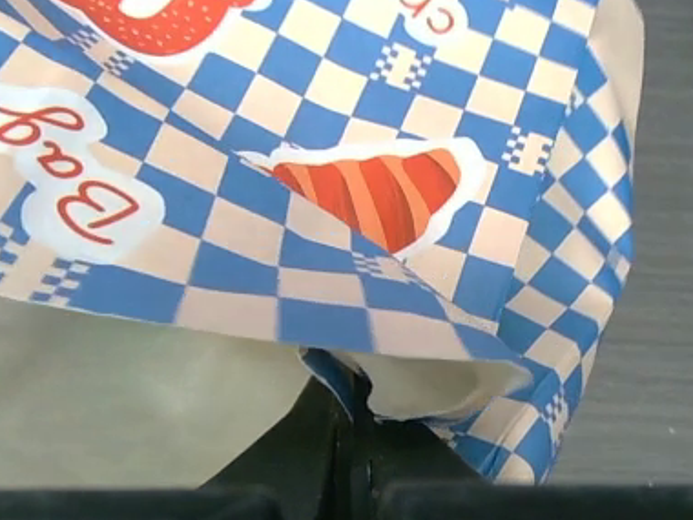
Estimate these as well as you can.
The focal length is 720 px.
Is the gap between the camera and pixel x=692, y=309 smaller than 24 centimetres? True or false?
False
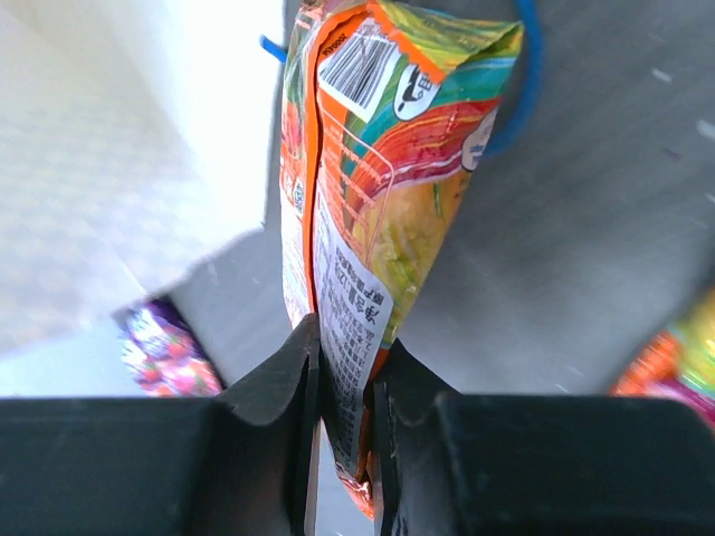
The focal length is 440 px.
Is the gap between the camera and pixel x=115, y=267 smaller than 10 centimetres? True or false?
False
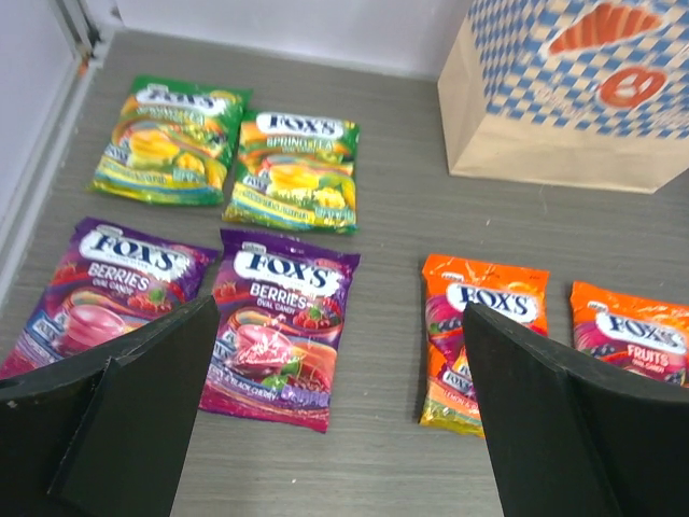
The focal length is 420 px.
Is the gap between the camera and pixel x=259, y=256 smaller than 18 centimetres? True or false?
False
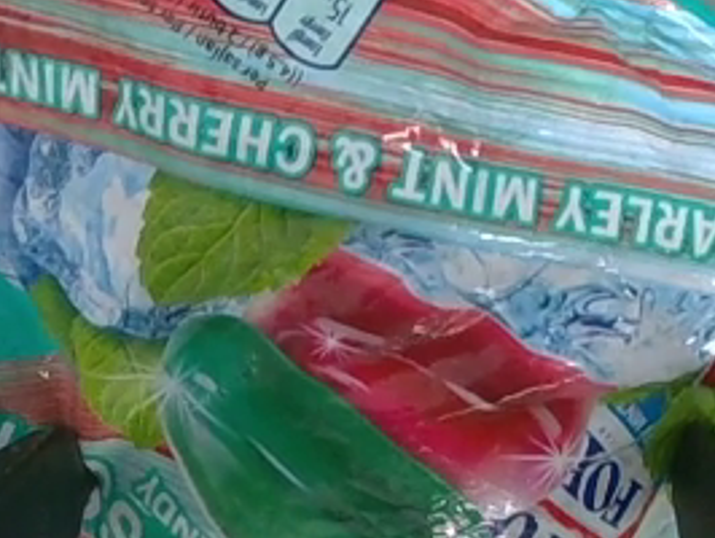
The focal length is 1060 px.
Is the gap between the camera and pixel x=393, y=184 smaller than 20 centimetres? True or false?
True
